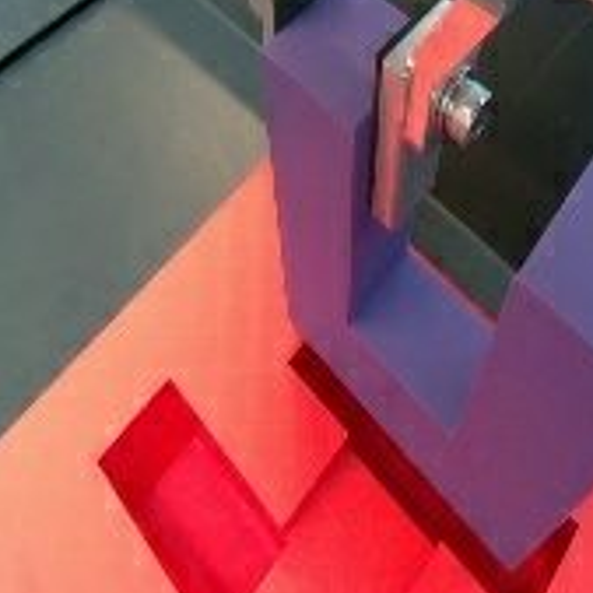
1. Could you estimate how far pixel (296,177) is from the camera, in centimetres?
The depth of pixel (296,177) is 15.3 centimetres.
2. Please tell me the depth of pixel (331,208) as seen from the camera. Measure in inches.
Pixel (331,208) is at a depth of 5.8 inches.
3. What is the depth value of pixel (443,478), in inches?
In camera coordinates, pixel (443,478) has a depth of 7.2 inches.
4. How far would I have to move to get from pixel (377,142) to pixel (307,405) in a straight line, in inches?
Going straight from pixel (377,142) to pixel (307,405) covers 3.8 inches.
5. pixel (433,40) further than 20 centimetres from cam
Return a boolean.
False
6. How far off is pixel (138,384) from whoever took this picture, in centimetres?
The distance from the camera to pixel (138,384) is 21.4 centimetres.
